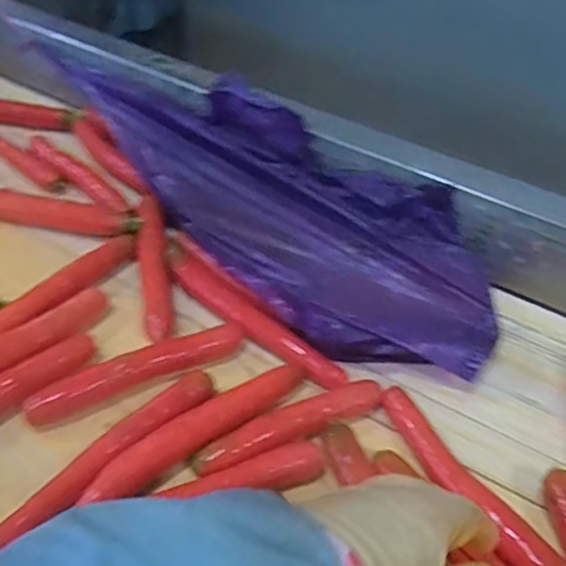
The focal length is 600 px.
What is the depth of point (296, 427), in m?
0.569
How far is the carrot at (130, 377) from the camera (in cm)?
62.1
